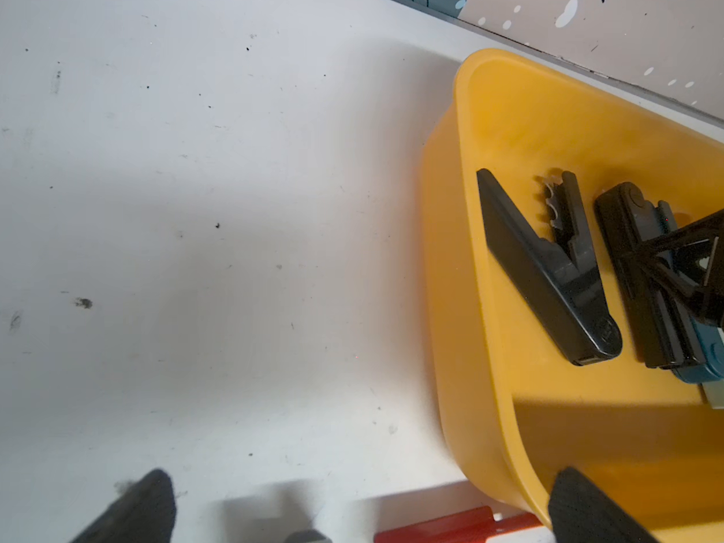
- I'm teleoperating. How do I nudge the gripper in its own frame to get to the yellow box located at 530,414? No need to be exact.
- 0.11 m to the right, 0.10 m down, 0.11 m forward
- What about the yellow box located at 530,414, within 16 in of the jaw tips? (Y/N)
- Y
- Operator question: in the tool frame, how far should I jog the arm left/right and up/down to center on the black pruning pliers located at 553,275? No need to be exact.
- 0.12 m to the right, 0.03 m down
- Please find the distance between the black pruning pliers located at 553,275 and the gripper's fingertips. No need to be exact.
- About 0.20 m
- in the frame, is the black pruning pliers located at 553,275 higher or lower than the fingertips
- Higher
